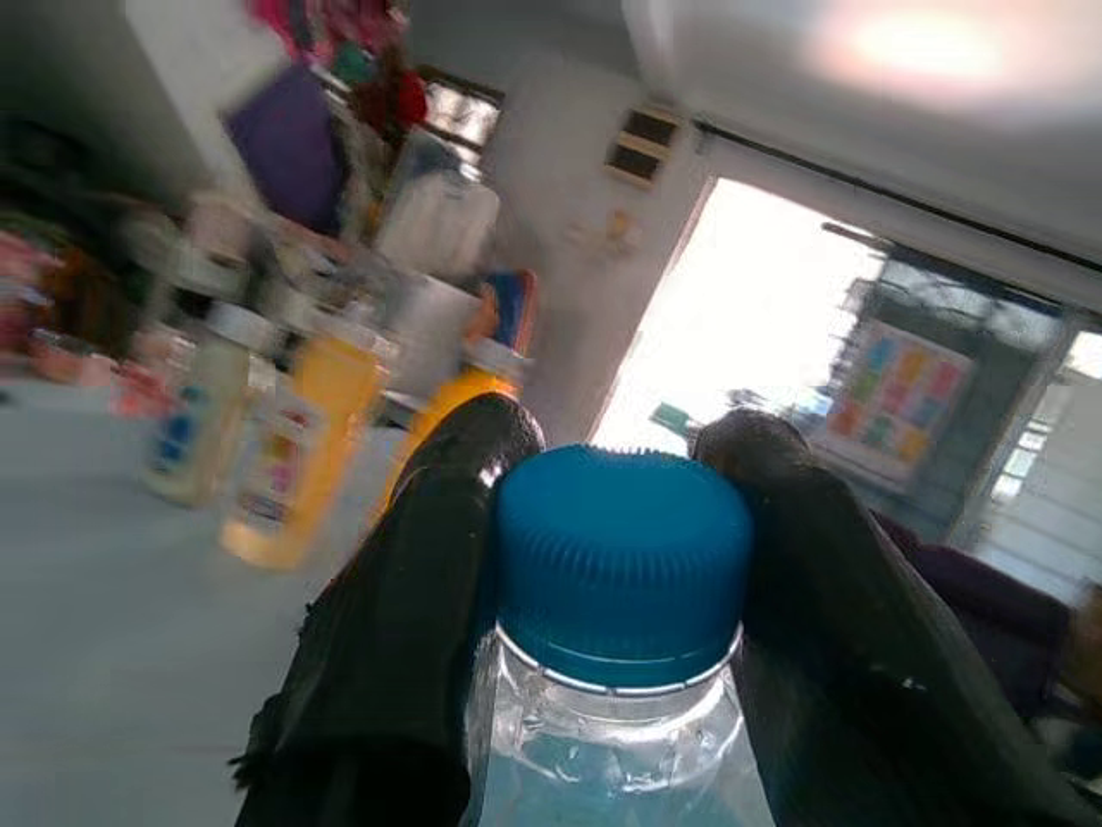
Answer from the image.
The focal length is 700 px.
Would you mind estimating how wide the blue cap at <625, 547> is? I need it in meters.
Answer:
roughly 0.025 m
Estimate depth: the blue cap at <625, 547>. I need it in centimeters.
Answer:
6.8 cm or so.
